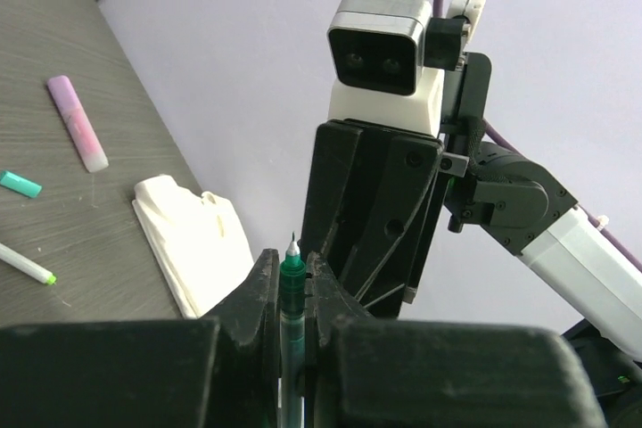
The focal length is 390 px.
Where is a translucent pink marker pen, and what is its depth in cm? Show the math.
Location: (59, 84)
Edge pixels: (55, 77), (99, 169)
Size in the image = √((99 − 55)² + (169 − 77)²) = 102 px
True size ≈ 11.5 cm
Distance from the camera = focal length × true size ÷ size in the image = 390 × 11.5 ÷ 102 = 44.0 cm
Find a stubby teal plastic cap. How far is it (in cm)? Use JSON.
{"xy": [12, 182], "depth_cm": 31.8}
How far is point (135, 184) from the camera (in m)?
0.50
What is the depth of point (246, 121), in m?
0.68
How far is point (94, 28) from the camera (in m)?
0.60
